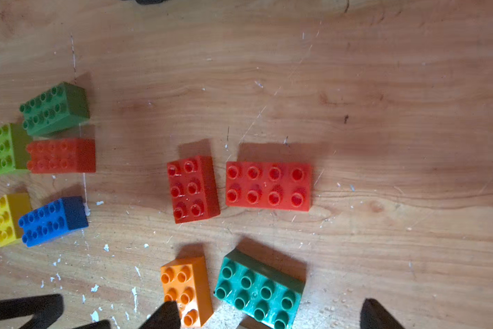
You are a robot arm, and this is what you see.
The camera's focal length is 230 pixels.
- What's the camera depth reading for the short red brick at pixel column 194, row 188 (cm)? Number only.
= 18.7
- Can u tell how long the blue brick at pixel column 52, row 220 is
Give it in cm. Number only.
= 7.1
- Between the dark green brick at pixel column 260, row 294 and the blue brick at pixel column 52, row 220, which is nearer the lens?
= dark green brick
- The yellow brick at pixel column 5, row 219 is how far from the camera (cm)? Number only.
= 25.8
